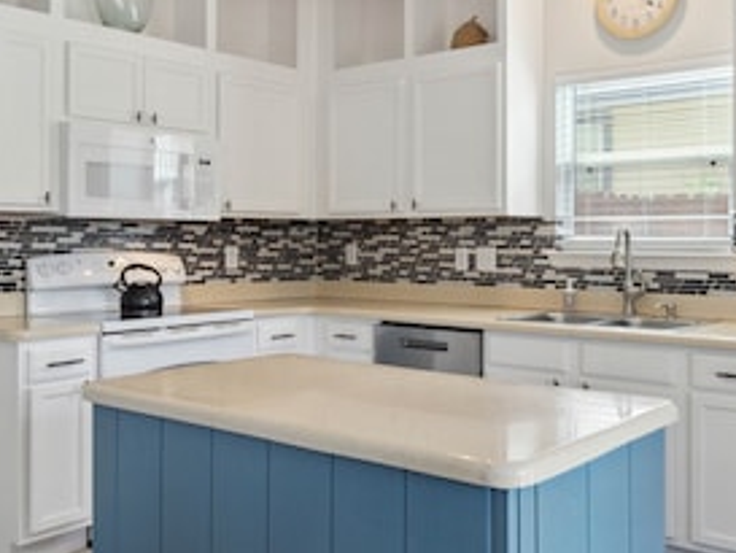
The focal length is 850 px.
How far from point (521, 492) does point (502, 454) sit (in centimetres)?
8

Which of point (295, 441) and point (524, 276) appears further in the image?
point (524, 276)

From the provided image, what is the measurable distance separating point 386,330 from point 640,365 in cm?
131

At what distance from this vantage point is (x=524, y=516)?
138cm

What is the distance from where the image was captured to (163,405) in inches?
73.2

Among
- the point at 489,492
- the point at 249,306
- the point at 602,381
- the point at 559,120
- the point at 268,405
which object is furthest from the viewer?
the point at 249,306

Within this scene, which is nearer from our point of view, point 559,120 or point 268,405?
point 268,405

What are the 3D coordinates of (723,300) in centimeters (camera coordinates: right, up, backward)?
(155, -11, -351)

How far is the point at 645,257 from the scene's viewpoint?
3.77 m

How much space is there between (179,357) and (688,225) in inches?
92.9

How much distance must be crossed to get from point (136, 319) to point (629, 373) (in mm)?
2089

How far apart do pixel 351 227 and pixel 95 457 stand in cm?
314

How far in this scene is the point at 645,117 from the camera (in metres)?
3.83

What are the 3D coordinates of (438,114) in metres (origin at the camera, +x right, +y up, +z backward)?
(0.37, 0.82, -4.26)

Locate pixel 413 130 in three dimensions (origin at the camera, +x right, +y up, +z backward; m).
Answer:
(0.25, 0.75, -4.36)

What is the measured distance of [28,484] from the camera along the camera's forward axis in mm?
3381

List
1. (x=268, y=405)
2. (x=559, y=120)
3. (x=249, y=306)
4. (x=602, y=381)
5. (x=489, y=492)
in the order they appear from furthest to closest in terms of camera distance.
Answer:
(x=249, y=306) → (x=559, y=120) → (x=602, y=381) → (x=268, y=405) → (x=489, y=492)

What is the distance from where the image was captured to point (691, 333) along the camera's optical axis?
3056 mm

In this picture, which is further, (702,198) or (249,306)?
(249,306)

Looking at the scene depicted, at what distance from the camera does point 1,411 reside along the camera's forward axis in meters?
3.45

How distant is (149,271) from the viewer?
4314mm

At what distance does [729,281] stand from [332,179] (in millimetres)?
2215

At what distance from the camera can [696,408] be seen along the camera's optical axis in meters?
2.97
